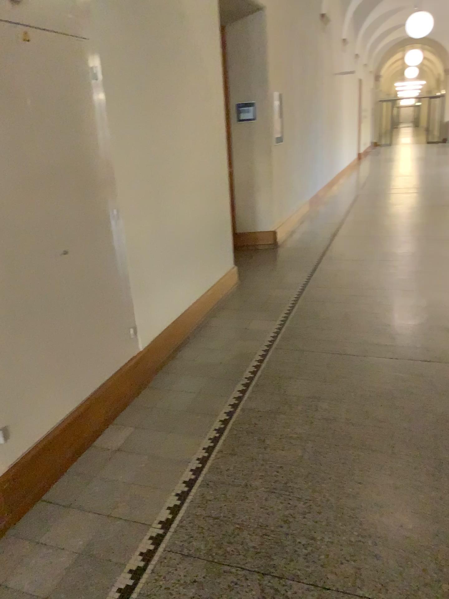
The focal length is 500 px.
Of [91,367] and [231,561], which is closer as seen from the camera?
[231,561]

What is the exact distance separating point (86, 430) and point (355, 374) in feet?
5.28

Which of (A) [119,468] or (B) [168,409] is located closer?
(A) [119,468]

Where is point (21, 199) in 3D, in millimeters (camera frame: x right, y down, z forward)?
(-827, -384, 2025)

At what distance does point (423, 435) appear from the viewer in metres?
2.42

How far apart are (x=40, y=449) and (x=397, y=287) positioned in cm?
338

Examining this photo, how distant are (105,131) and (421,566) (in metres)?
2.35

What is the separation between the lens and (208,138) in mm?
3920

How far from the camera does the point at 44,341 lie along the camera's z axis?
2.20 m

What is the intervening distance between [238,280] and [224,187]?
1023 millimetres

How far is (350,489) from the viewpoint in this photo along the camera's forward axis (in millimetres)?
2102

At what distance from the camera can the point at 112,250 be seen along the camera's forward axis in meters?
2.69

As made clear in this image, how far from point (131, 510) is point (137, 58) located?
2.36 m

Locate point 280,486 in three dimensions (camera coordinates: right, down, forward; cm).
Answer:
(25, 84, 215)

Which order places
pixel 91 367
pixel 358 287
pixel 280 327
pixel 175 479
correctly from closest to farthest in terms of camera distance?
pixel 175 479 < pixel 91 367 < pixel 280 327 < pixel 358 287

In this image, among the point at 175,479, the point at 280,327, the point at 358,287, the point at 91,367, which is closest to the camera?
the point at 175,479

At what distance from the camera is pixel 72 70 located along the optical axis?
2271 mm

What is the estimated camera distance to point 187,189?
3.59 m

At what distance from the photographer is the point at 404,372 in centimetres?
304

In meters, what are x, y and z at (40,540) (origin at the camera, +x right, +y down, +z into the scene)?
(-0.72, 0.97, 1.94)

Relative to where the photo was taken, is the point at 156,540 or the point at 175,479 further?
the point at 175,479

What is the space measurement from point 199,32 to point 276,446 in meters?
2.94

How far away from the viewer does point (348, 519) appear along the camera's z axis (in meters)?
1.94
